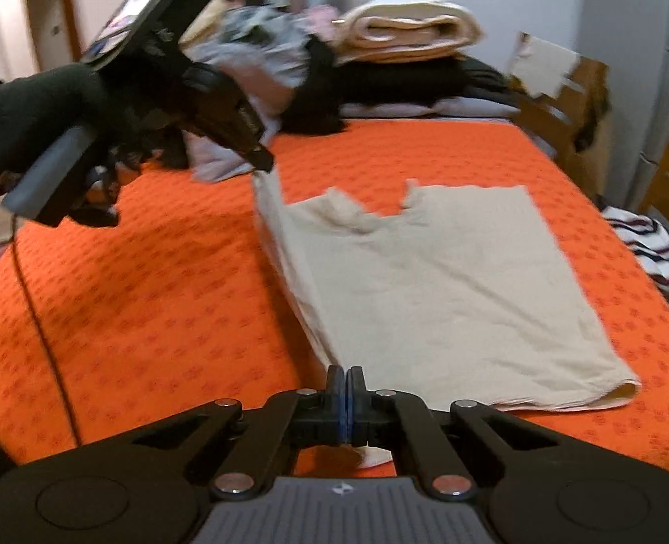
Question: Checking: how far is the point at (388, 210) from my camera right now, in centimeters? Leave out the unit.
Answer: 37.3

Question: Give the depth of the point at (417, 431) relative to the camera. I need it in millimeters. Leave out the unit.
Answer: 72

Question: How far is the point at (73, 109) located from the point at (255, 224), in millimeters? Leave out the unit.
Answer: 223

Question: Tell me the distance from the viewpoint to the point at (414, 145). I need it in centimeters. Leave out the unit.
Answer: 49.0

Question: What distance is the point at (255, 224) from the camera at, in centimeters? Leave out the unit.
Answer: 36.6

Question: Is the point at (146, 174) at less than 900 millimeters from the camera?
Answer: Yes

